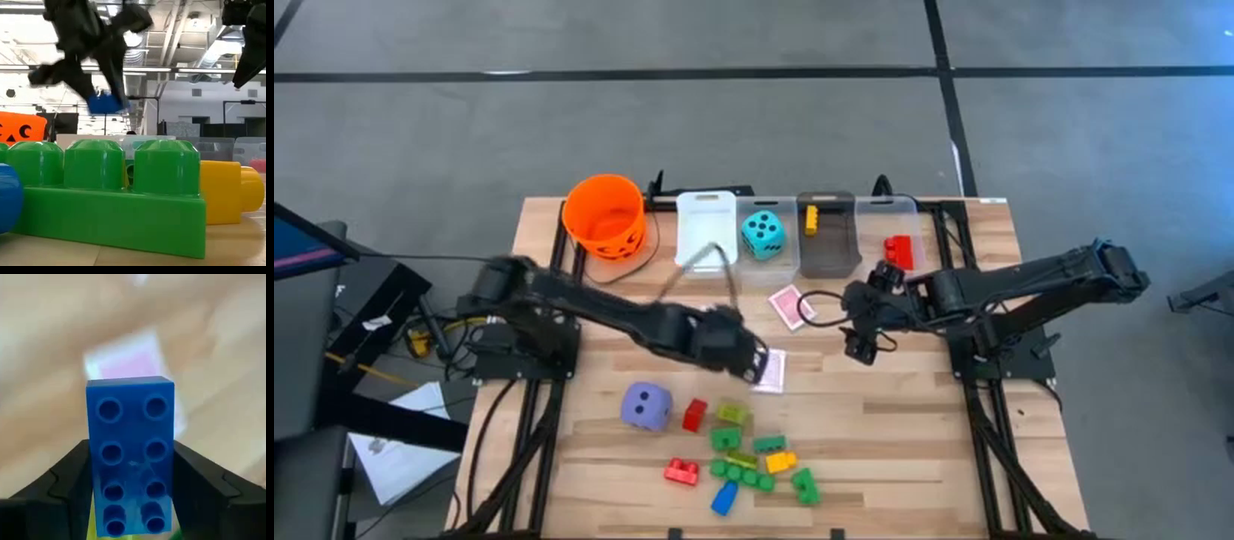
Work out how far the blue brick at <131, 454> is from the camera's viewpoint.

Approximately 0.091 m.

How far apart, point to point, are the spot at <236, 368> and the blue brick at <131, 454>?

I'd say 0.230 m.

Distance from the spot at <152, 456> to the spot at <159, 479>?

Somewhere around 0.009 m.

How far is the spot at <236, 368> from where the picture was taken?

The depth is 0.280 m.

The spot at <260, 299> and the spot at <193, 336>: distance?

Close to 0.111 m.

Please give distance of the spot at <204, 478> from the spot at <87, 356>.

Roughly 0.161 m in a straight line.

